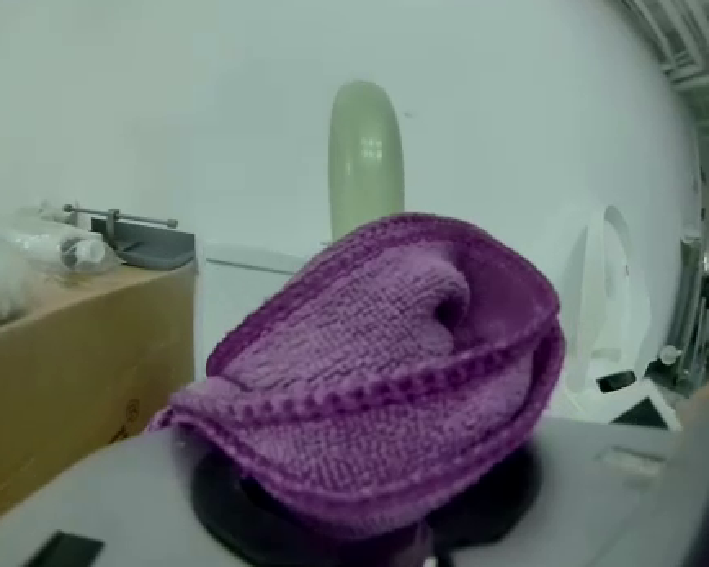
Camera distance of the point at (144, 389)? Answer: 30.5 cm
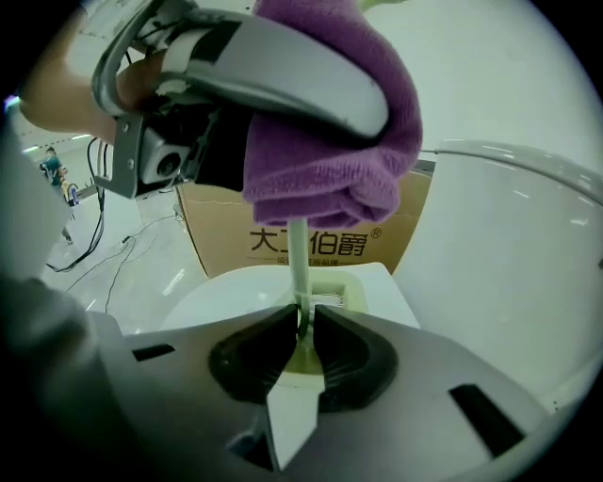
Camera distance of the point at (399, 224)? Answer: 38.2 cm
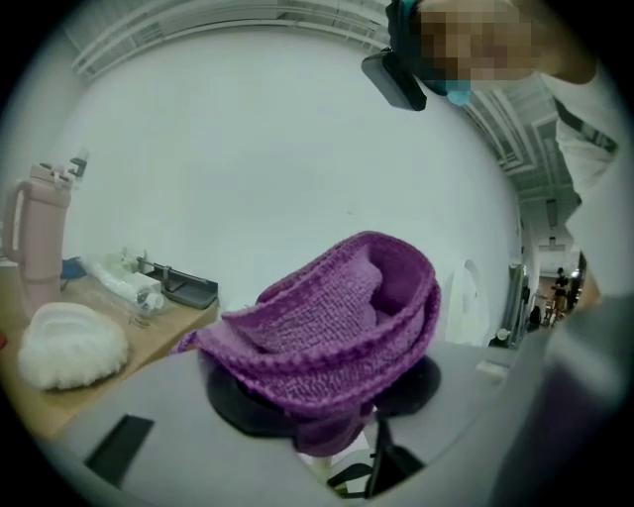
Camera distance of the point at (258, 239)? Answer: 48.3 cm
